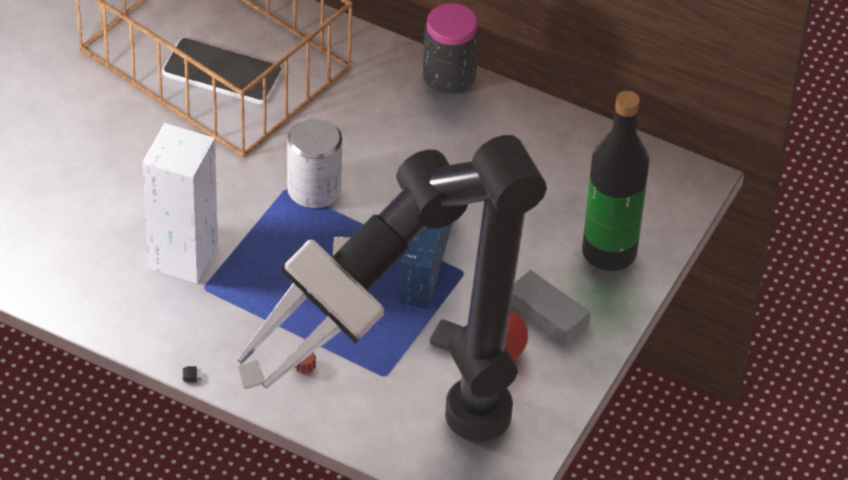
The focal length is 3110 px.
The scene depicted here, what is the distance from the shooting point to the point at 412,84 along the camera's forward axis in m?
4.43

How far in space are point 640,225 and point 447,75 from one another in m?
0.39

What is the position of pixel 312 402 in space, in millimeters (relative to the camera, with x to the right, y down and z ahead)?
(-145, 212, 4061)

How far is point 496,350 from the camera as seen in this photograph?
3.92 metres

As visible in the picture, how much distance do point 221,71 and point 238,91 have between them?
0.20 meters

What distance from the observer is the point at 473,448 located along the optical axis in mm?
4022

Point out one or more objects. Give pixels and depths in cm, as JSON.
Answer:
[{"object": "box", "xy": [180, 202], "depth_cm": 406.7}, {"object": "jar", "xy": [450, 48], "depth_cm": 435.0}]

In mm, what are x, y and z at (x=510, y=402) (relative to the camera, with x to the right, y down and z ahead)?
(112, 210, 4029)

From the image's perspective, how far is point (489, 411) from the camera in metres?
4.01

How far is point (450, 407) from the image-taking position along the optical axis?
13.189 ft

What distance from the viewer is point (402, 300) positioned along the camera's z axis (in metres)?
4.17

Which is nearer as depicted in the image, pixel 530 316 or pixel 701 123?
pixel 530 316

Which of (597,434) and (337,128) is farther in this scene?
(597,434)

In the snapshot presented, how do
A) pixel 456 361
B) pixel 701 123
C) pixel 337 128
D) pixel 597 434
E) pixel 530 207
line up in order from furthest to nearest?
pixel 597 434 → pixel 701 123 → pixel 337 128 → pixel 456 361 → pixel 530 207

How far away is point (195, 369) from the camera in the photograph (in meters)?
4.08

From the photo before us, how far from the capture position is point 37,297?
4.16 meters

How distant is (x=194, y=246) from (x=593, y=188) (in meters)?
0.53

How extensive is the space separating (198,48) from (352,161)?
302 mm
